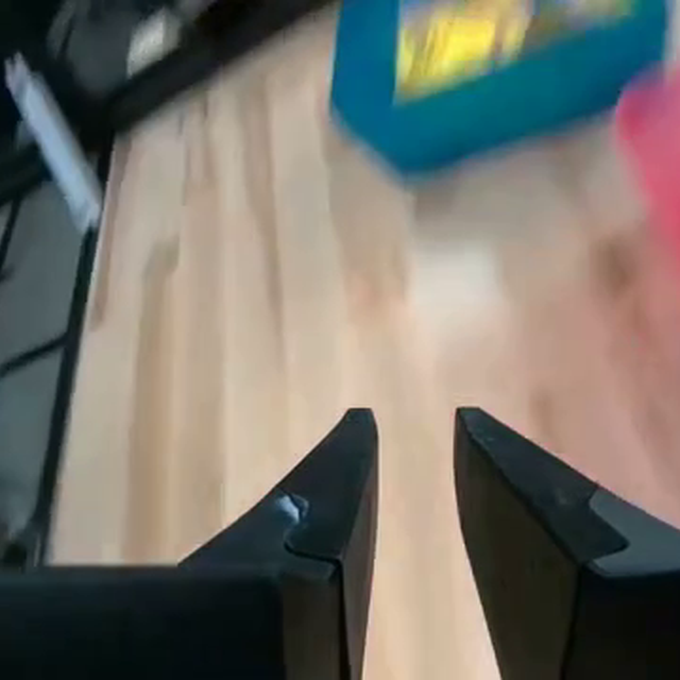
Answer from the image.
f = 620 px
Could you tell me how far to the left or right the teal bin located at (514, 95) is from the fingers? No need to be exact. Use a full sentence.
Relative to the jaws, the side-to-side position of the teal bin is 66 mm to the right.
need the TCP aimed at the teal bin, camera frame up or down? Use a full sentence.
Seen from the hand camera, aiming at the teal bin calls for a shift up.
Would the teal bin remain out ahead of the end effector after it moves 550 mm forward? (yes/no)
no
